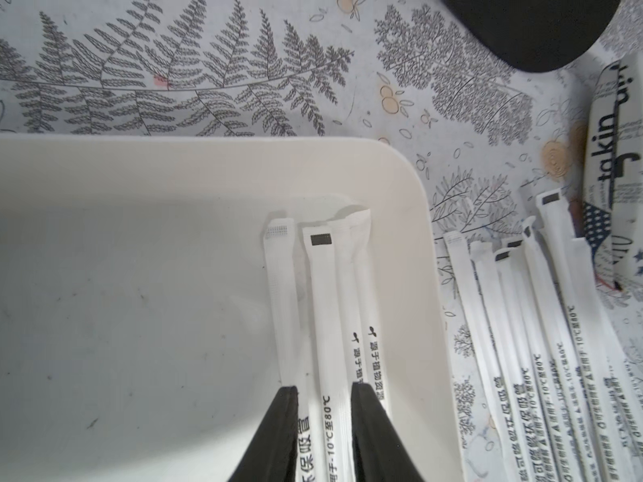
Q: Need depth of the spot at pixel (385, 25) from the camera.
A: ~6.5 inches
Q: Range to the spot at pixel (131, 462)?
A: ~4.0 inches
Q: Check: the spot at pixel (324, 349) nearer than 10 inches to camera? Return a boolean.
A: true
Q: Which is closer to where the photo was taken from, the spot at pixel (637, 169) or the spot at pixel (25, 90)?
A: the spot at pixel (25, 90)
Q: I'm trying to figure out if the spot at pixel (415, 444) or the spot at pixel (1, 272) is closer to the camera. Which?
A: the spot at pixel (1, 272)
Q: Measure how far the spot at pixel (385, 25) and the spot at pixel (131, 462) are from each other.
A: ~9.3 inches
